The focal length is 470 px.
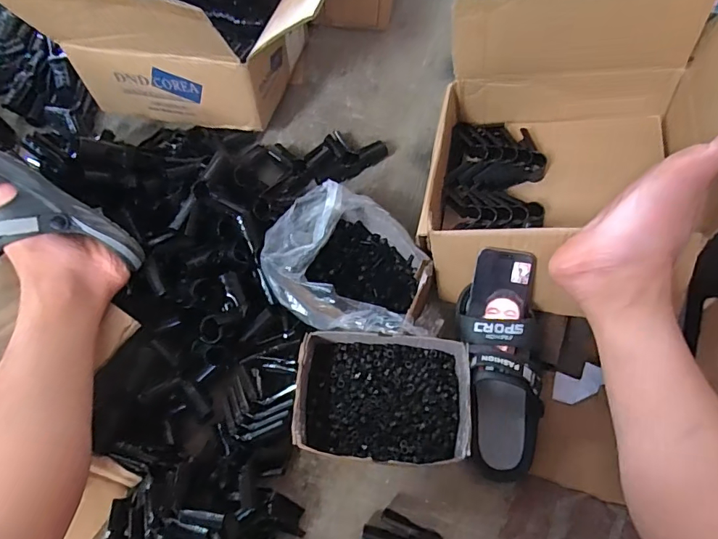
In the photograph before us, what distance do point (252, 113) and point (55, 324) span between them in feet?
1.393

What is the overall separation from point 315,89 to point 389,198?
278mm

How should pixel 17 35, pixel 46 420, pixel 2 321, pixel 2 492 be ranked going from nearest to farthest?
pixel 2 492, pixel 46 420, pixel 2 321, pixel 17 35

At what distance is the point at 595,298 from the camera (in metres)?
0.514

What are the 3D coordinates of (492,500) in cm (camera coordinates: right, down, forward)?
(17.2, 29.6, 60.1)

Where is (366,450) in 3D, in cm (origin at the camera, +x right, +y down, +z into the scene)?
(0.9, 22.3, 57.8)

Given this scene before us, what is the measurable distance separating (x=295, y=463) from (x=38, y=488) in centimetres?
29.2

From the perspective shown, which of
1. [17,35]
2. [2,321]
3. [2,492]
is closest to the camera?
[2,492]

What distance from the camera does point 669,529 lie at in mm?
414

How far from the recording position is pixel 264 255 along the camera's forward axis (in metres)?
0.613

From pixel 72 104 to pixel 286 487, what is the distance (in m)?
0.750

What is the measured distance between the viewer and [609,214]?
51.4 cm

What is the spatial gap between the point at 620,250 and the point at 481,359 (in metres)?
0.199

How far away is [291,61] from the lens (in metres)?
0.857

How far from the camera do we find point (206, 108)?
761mm

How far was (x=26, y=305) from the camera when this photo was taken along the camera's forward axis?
52.8 centimetres

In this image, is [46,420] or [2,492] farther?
[46,420]

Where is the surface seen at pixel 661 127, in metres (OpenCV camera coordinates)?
(0.453, -0.212, 0.700)

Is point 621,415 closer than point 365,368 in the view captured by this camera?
Yes

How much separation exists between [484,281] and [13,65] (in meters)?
0.959

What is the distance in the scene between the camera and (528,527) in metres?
0.608

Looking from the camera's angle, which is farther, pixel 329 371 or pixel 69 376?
pixel 329 371

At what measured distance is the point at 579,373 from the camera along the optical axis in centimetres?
64.6
